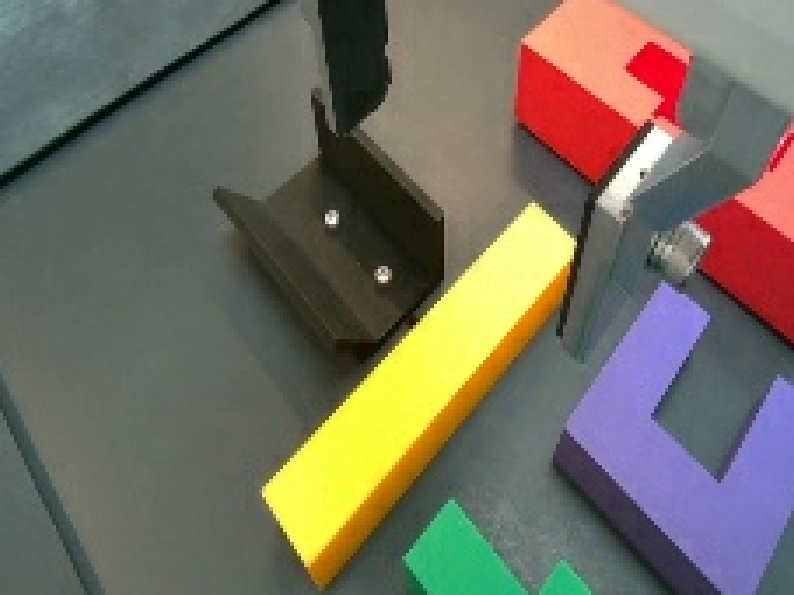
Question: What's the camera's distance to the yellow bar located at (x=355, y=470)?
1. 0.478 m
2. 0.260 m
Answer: 2

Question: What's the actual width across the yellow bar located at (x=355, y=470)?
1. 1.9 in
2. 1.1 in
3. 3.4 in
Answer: 1

